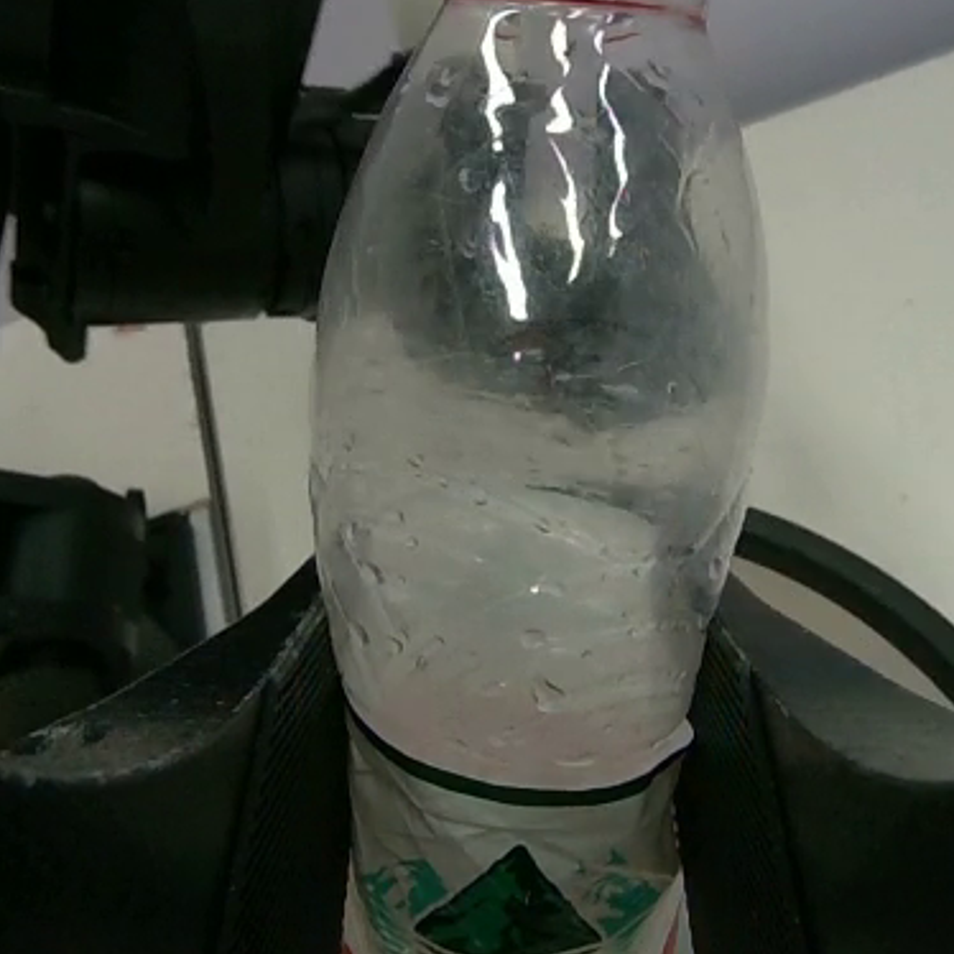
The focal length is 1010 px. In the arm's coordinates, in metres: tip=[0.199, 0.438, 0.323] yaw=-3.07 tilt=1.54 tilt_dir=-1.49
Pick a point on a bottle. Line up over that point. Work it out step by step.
Bottle: pixel (544, 419)
Where the gripper would land: (516, 529)
Offset right in the picture ≈ 0.013 m
Offset up in the picture ≈ -0.022 m, ignoring height (the point only appears above the landing spot because of the viewpoint)
Picture right, in the arm's axes = (cos(yaw), sin(yaw)) = (cos(-3.07), sin(-3.07)) = (-0.997, -0.072)
Picture up, in the arm's axes = (-sin(yaw), cos(yaw)) = (0.072, -0.997)
Move = offset right · picture right + offset up · picture up = 0.013 · (-0.997, -0.072) + (-0.022) · (0.072, -0.997) = (-0.015, 0.021) m
Target = tip + move = (0.199, 0.438) + (-0.015, 0.021) = (0.184, 0.459) m
Distance to move = √((-0.015)² + 0.021²) = 0.026 m
Lined up before the move (within 0.02 m)? 0.026 ≥ 0.02, so no
